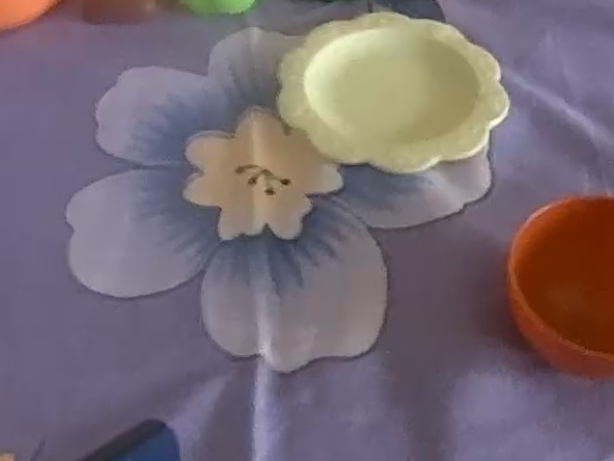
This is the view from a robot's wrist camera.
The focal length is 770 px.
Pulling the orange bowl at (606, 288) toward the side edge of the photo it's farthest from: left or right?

left

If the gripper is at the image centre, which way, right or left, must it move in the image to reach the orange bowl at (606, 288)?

right

